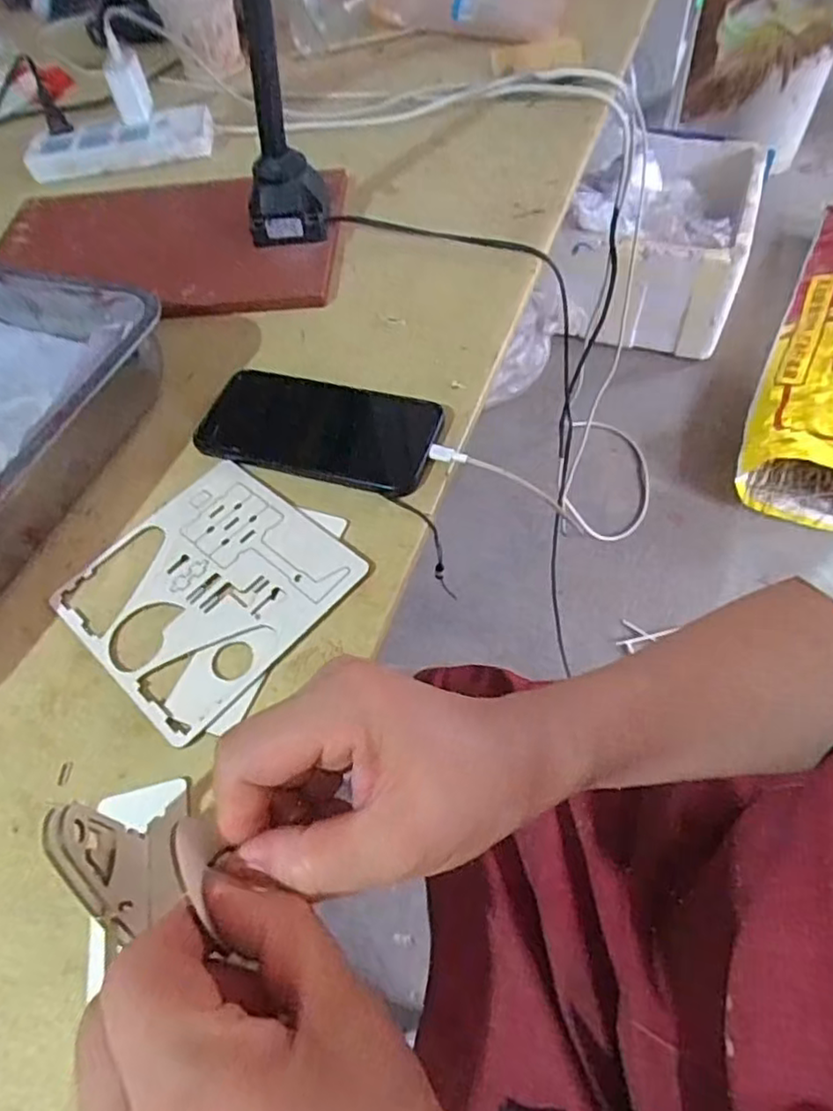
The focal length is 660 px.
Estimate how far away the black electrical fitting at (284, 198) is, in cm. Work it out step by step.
Endpoints: (289, 148), (289, 244)
Actual size: about 8.2 cm
Apparent size = 244 - 148 = 96 px
Distance = focal length * actual size / apparent size = 660 * 8.2 / 96 = 56.4 cm
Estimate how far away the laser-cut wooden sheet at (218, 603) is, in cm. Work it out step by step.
Endpoints: (114, 681), (308, 513)
Actual size: about 15.3 cm
Apparent size = sqrt((308 - 114)^2 + (681 - 513)^2) = 257 px
Distance = focal length * actual size / apparent size = 660 * 15.3 / 257 = 39.3 cm
